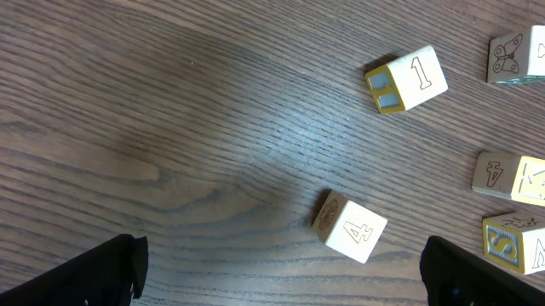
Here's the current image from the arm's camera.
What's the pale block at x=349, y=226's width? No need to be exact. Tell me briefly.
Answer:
The real-world width of the pale block at x=349, y=226 is close to 0.04 meters.
